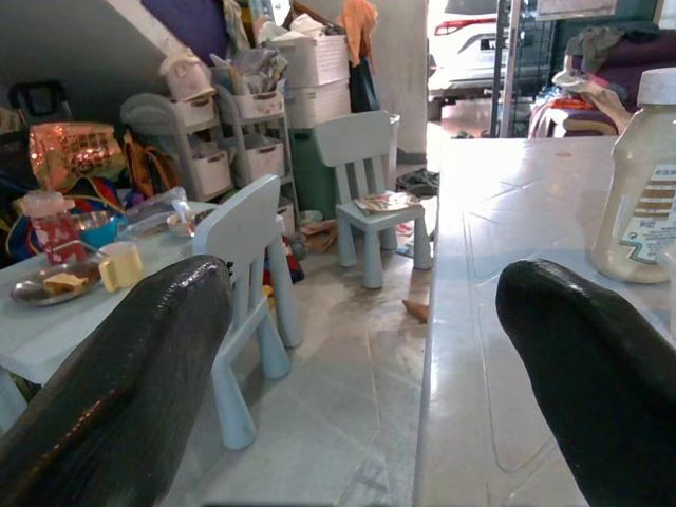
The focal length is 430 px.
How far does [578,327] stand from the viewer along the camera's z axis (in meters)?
0.073

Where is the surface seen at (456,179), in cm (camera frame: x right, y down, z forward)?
(16.0, -10.2, 58.1)

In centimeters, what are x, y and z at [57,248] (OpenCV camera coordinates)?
(-65.1, -1.3, 99.3)

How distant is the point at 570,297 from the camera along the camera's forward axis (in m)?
0.076

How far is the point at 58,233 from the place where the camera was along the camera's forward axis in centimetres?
98.7

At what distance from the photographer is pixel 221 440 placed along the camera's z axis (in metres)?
1.072

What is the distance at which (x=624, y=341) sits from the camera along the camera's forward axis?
65 mm

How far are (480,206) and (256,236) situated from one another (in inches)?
24.94

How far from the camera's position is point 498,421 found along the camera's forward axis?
207mm

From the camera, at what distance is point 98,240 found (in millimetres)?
1081

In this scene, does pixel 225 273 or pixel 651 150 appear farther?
pixel 651 150

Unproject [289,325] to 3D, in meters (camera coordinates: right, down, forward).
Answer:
(-0.152, 0.222, 1.330)

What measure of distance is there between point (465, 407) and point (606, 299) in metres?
0.160

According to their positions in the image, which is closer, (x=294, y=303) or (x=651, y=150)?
(x=651, y=150)

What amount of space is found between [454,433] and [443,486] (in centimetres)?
2.9

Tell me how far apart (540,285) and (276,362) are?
47.96 inches

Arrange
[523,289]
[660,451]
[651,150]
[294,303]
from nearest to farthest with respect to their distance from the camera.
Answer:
1. [660,451]
2. [523,289]
3. [651,150]
4. [294,303]

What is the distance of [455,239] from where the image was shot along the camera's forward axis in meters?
0.405

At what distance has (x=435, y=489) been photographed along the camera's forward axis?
17.7 centimetres

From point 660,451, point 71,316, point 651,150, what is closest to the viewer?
point 660,451

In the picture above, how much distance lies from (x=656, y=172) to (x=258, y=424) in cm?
105.7

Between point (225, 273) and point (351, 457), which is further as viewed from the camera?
point (351, 457)

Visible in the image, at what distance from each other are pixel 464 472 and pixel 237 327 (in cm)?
90.0
